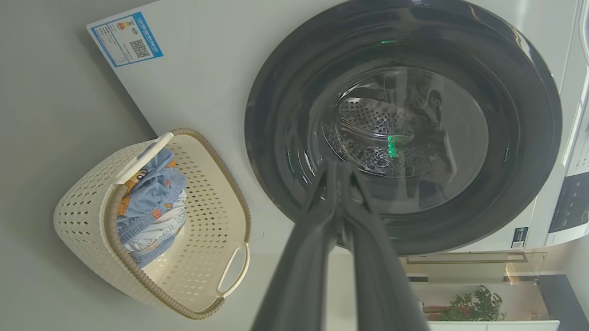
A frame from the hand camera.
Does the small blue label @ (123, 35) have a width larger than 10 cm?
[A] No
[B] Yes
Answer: [A] No
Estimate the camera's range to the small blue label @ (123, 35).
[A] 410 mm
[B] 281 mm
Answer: [A] 410 mm
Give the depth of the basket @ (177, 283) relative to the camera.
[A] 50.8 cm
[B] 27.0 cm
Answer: [A] 50.8 cm
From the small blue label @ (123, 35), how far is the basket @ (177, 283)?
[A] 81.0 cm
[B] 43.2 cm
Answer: [B] 43.2 cm
